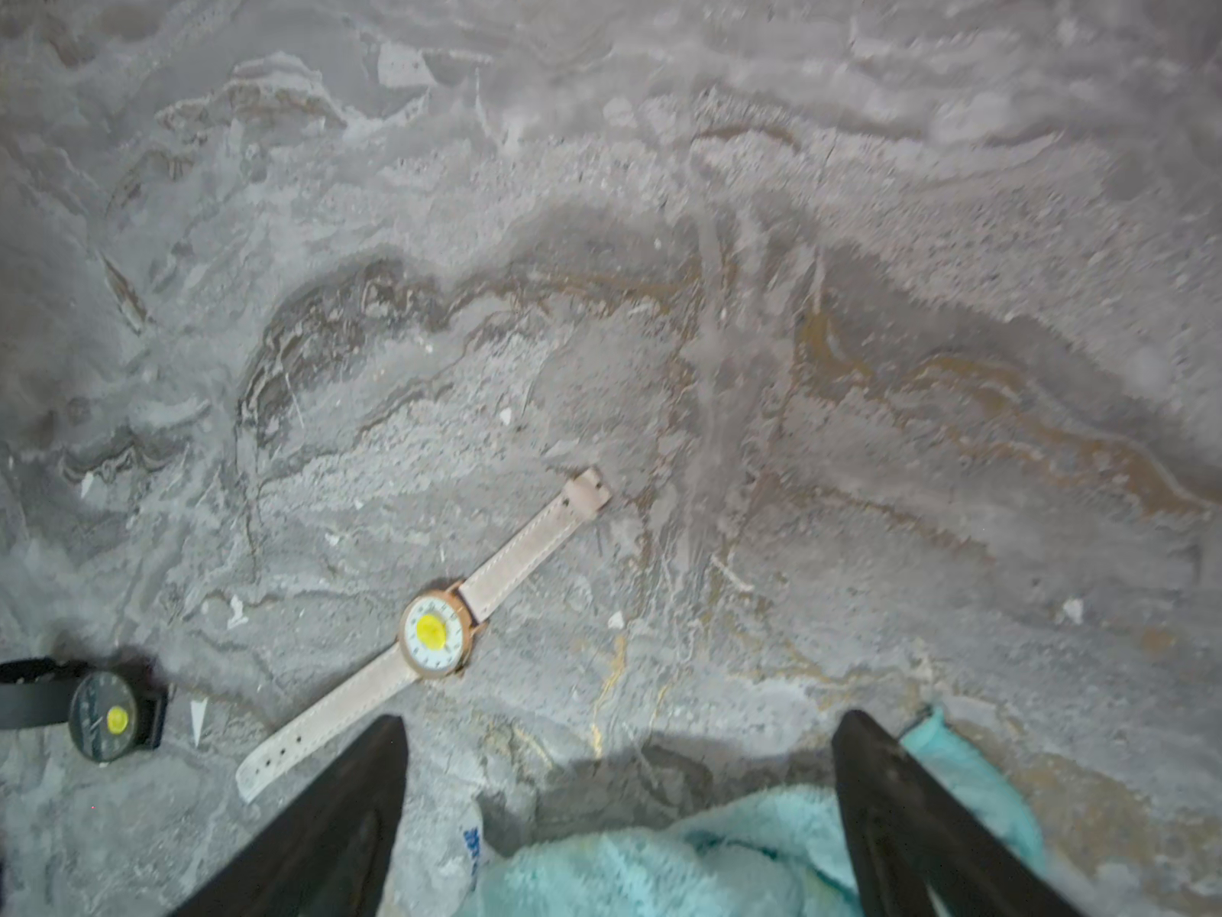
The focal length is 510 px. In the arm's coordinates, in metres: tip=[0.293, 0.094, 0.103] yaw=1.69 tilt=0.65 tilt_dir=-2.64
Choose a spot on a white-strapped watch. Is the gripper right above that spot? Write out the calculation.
White-strapped watch: at (435, 630)
Going straight down, the gripper lands at: (709, 641)
Offset right in the image ≈ -0.106 m
Offset up in the image ≈ -0.001 m
Image right, in the arm's axes = (cos(yaw), sin(yaw)) = (cos(1.69), sin(1.69)) = (-0.119, 0.993)
Image up, in the arm's axes = (-sin(yaw), cos(yaw)) = (-0.993, -0.119)
Move = offset right × image right + offset up × image up = -0.106 × (-0.119, 0.993) + (-0.001) × (-0.993, -0.119) = (0.014, -0.105) m
Target = tip + move = (0.293, 0.094) + (0.014, -0.105) = (0.307, -0.011) m
Length of the move = √(0.014² + (-0.105)²) = 0.106 m
Lined up (within 0.02 m)? 0.106 ≥ 0.02, so no
